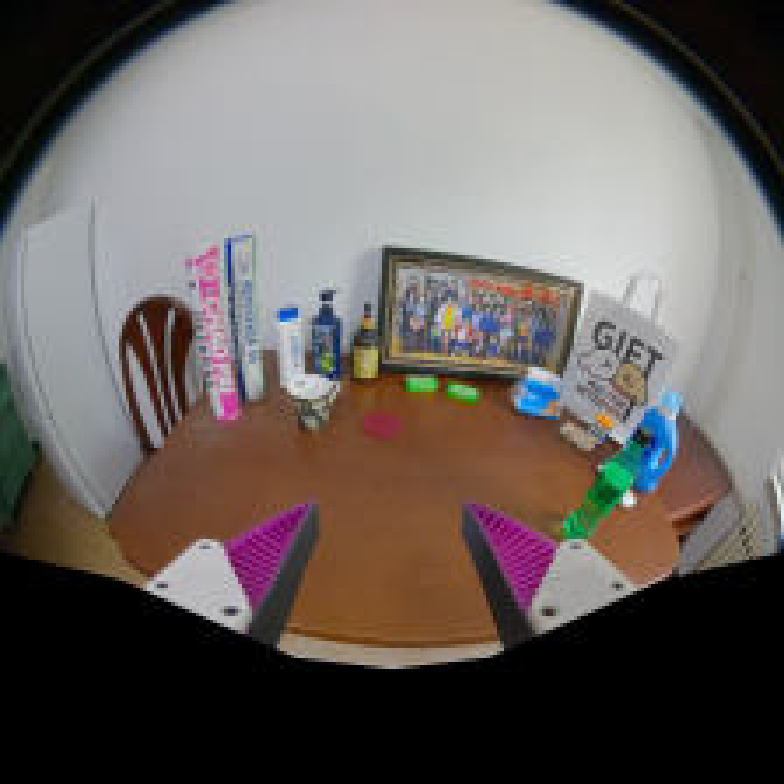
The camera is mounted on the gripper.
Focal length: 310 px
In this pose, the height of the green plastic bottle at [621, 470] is 231 mm.
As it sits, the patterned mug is 95 mm tall.
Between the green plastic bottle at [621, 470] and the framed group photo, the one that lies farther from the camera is the framed group photo.
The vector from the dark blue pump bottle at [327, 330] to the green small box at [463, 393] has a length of 387 mm.
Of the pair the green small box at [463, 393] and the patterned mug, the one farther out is the green small box.
